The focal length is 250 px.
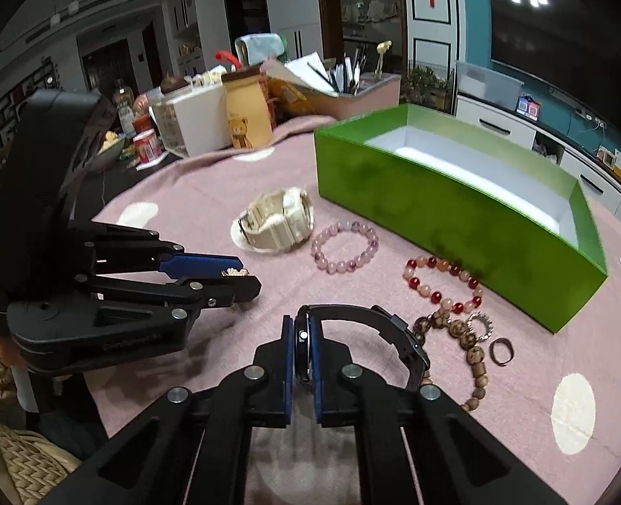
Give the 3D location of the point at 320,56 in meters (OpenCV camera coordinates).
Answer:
(0.124, -2.035, 2.055)

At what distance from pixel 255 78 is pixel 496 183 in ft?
1.254

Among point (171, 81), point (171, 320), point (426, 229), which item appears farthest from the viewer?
point (171, 81)

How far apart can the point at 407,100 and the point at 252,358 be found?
2039mm

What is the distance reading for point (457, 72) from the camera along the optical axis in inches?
45.45

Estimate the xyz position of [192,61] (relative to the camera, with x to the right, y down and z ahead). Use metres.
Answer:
(-1.755, -2.903, 2.698)

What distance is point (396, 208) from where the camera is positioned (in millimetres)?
199

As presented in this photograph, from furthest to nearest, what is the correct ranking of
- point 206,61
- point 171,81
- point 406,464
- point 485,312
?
point 206,61
point 171,81
point 485,312
point 406,464

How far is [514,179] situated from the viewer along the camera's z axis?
248 mm

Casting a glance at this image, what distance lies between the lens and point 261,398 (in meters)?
0.067

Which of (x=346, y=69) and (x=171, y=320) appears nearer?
(x=171, y=320)

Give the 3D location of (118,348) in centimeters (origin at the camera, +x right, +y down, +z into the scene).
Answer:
(-7.0, 3.5, 6.8)

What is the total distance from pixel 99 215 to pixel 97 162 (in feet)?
1.167

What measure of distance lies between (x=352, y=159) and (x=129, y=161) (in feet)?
1.837

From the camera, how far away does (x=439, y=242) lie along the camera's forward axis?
0.184 meters

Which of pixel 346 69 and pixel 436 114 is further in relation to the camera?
pixel 346 69

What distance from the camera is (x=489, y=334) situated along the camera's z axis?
0.448 ft

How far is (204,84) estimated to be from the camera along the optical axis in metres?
0.496

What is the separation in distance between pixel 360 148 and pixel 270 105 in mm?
327

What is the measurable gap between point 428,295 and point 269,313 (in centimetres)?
11.4

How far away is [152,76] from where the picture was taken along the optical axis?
3.155 metres

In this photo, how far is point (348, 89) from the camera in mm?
411

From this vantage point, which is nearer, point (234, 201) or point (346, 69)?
point (234, 201)
